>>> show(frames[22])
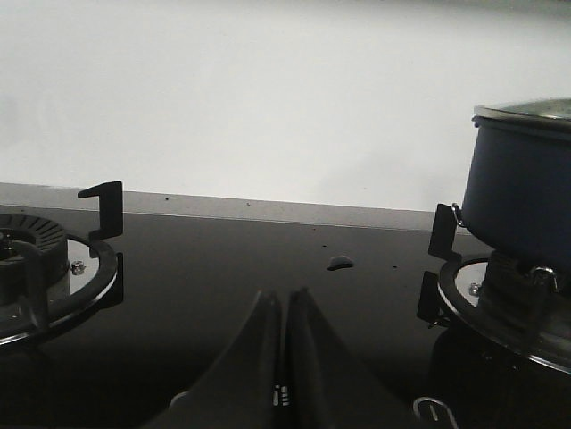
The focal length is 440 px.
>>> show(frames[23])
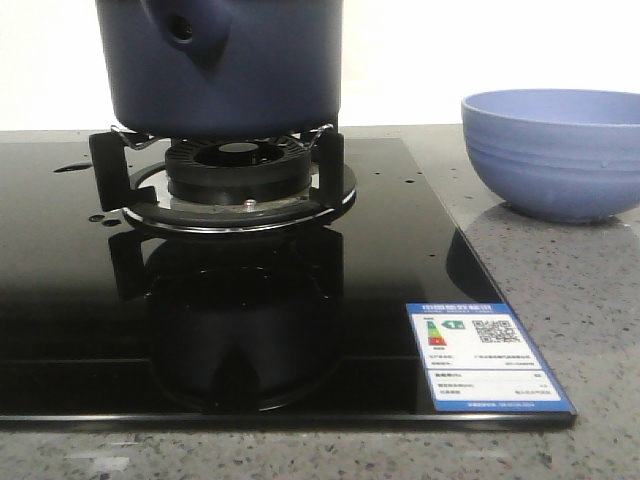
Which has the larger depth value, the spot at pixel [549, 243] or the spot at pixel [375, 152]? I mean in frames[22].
spot at pixel [375, 152]

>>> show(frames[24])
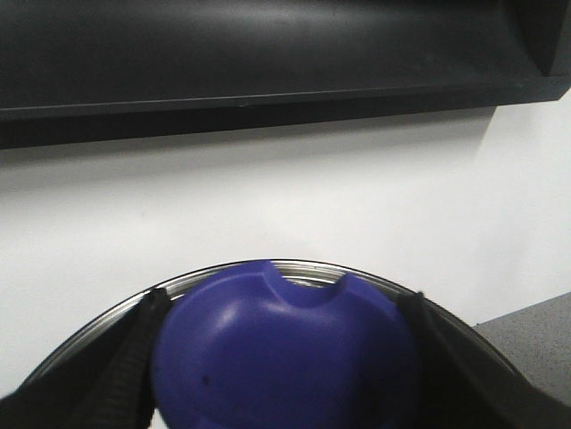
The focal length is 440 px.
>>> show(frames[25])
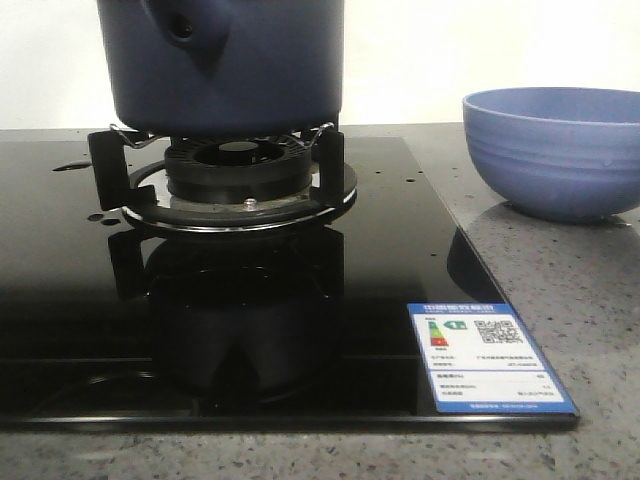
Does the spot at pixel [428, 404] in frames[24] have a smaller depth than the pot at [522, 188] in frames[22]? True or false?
true

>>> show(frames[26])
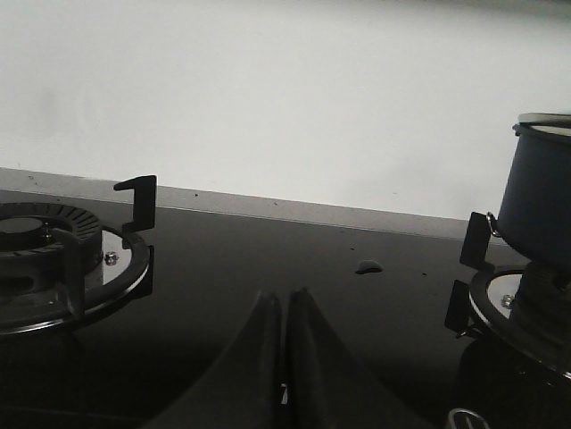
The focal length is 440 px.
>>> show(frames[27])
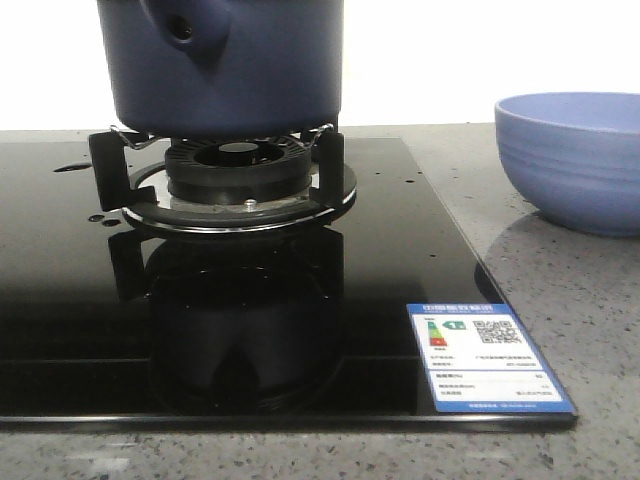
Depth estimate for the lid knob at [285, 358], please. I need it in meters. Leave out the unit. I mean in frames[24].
0.096

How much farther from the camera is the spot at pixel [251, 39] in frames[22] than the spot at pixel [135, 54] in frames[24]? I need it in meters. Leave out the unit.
0.263

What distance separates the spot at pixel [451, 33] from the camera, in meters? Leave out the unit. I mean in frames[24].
0.366

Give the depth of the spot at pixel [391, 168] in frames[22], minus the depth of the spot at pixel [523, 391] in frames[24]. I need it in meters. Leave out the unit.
0.516

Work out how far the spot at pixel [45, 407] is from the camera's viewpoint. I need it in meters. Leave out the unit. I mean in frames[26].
0.215

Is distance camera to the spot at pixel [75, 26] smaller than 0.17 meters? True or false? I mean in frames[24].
false

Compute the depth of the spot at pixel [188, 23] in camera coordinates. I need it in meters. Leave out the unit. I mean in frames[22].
0.515

